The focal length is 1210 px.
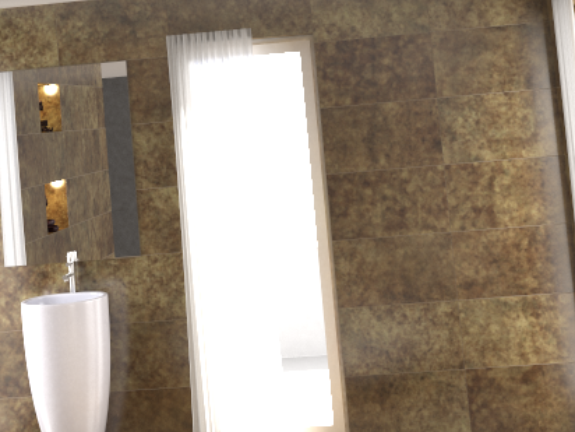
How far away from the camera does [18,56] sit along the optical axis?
6.70 metres

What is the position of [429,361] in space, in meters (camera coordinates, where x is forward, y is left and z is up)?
(6.68, -0.75, -0.74)

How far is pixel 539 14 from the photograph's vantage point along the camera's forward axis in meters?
6.47

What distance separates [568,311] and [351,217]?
123 centimetres

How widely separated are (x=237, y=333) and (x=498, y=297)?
1406 mm

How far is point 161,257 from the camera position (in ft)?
22.1

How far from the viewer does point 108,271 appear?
677 cm

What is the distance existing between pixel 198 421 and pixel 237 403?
0.75 feet

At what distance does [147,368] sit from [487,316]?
1.85 m

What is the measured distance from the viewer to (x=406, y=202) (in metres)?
6.61

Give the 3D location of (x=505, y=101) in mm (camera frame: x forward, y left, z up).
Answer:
(6519, -1171, 617)

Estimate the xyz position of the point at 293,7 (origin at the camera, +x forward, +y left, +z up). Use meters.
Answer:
(6.56, -0.04, 1.14)

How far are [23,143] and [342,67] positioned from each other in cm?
183

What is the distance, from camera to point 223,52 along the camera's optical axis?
6583 millimetres

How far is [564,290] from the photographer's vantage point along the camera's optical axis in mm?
6589

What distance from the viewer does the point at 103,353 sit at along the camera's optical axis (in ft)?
21.4

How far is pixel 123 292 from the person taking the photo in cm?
677

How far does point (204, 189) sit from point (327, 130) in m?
0.74
